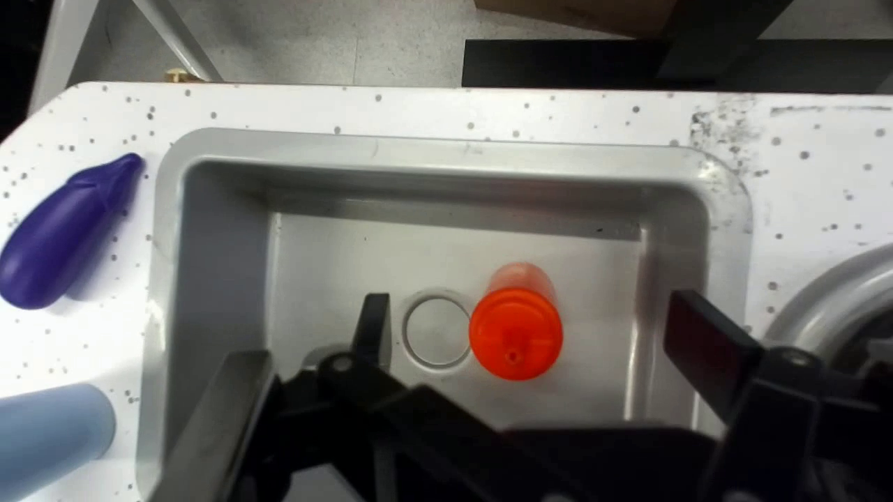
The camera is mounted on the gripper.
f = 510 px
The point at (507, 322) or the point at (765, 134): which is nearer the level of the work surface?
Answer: the point at (765, 134)
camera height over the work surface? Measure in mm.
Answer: ~210 mm
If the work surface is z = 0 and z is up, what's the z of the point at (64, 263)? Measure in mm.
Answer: ~16 mm
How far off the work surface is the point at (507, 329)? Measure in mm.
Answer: ~33 mm
